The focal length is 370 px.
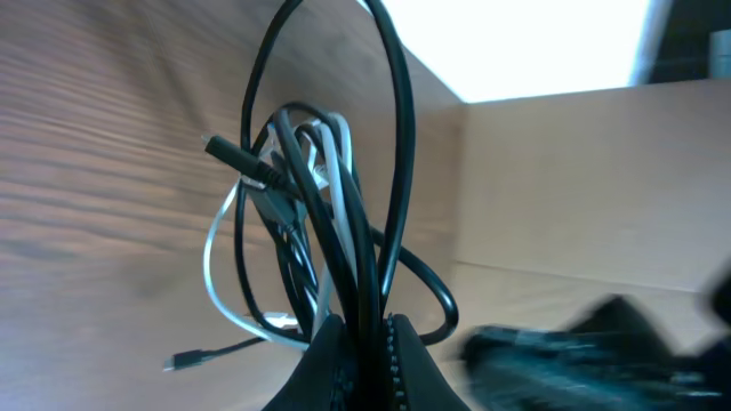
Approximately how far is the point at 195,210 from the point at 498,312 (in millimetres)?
780

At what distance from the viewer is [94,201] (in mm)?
266

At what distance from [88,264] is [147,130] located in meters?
0.110

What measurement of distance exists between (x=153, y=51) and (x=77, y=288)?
189 mm

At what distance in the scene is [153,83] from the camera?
29.7cm

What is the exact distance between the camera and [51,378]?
25.1 cm

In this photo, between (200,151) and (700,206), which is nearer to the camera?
(200,151)

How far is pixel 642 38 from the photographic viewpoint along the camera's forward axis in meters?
0.603

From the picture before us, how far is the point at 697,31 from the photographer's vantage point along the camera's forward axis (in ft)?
2.151

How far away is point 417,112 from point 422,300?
0.392 m

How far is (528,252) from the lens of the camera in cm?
86.6

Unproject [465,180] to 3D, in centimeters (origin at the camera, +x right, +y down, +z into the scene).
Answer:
(24.9, -6.4, 95.0)

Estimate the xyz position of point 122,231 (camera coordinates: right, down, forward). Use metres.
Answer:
(-0.189, 0.019, 0.284)

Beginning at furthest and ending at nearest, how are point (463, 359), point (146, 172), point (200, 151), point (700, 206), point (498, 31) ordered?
point (700, 206) > point (498, 31) > point (200, 151) > point (146, 172) > point (463, 359)

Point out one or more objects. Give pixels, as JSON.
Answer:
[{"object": "black cord", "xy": [403, 171]}, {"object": "white cord", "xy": [208, 257]}]

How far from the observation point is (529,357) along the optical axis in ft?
0.361

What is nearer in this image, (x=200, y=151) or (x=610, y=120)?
(x=200, y=151)

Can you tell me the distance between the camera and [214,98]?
345 mm
